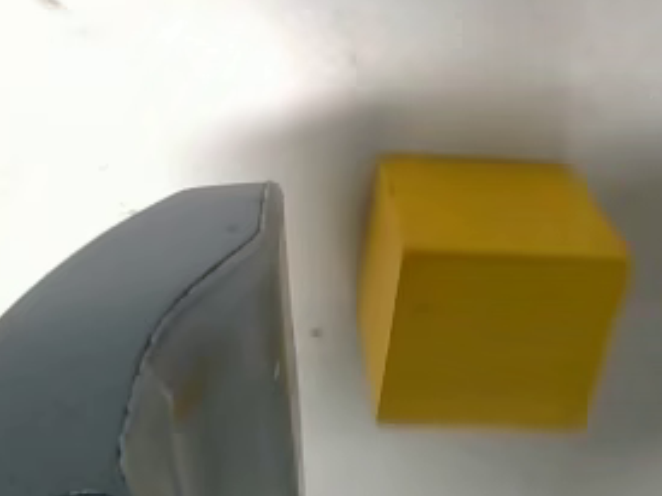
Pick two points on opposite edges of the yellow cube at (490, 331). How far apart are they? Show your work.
Physical size ≈ 5.2 cm
Edges: (485, 424), (500, 162)
Apparent size = √((500 - 485)² + (424 - 162)²) = 262 px
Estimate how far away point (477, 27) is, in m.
0.18
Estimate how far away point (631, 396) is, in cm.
22.6
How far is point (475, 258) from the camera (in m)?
0.16
